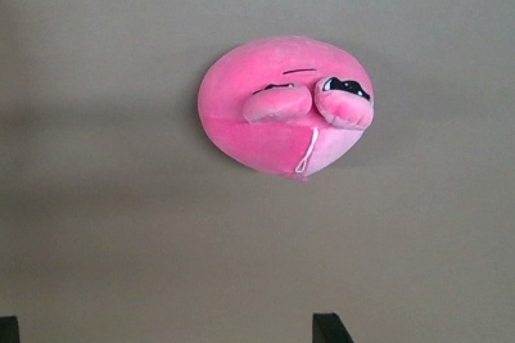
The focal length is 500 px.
What's the lateral misalignment of the toy at [287, 105] relative to the jaws?
A. left by 9 cm B. right by 9 cm
B.
From the fingertips, how far forward (along the gripper axis) is the toy at [287, 105]?
A. 43 cm B. 27 cm
B.
I'd like to know the vertical offset, gripper frame, from my fingers' line to the toy at [287, 105].
A. up by 6 cm B. down by 6 cm
A.
